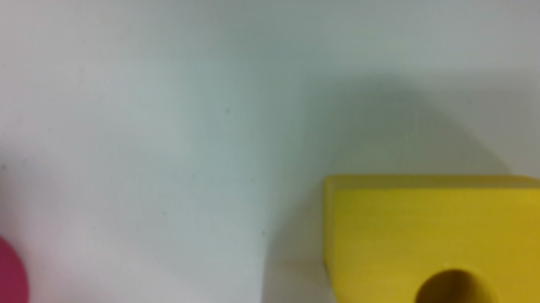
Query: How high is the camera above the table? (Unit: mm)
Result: 152 mm.
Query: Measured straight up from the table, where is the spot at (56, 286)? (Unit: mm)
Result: 0 mm.
